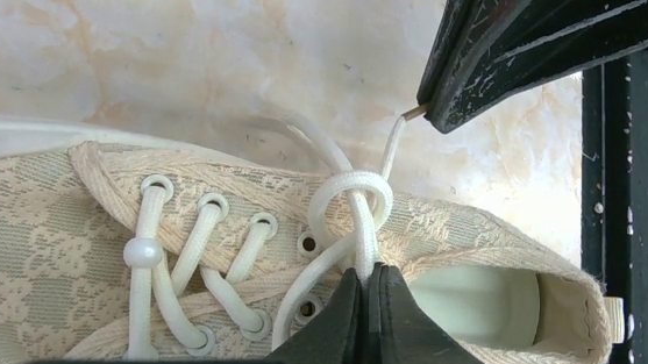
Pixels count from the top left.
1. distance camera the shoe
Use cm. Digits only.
13.2
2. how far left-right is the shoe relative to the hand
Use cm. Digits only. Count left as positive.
9.2
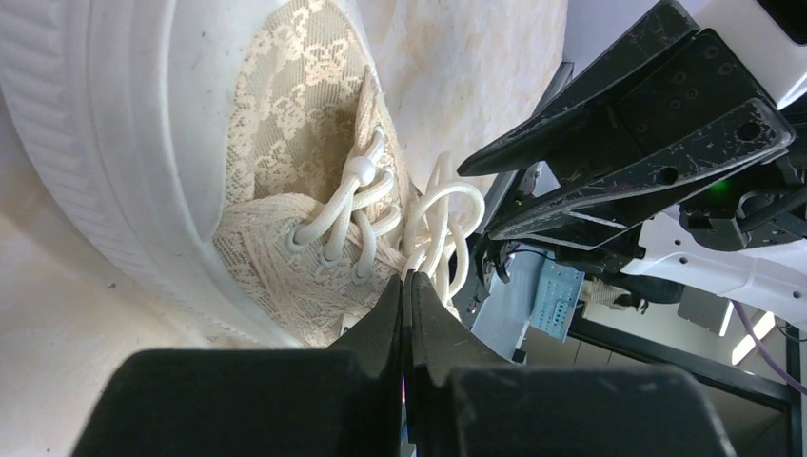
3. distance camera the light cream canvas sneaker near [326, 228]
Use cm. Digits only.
12.4
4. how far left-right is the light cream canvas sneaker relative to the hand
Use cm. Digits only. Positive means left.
2.5
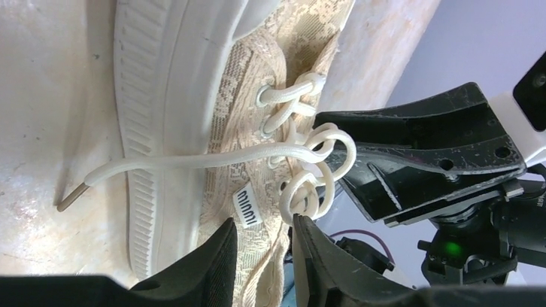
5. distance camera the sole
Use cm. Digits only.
10.0
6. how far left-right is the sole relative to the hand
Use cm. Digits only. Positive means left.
2.9
